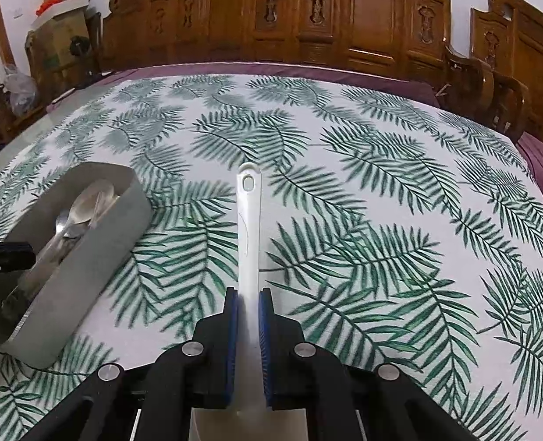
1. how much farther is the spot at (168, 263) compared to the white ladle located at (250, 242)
7.7 centimeters
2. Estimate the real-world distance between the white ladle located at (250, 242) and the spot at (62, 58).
207.3 centimeters
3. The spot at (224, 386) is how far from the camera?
6.5 centimeters
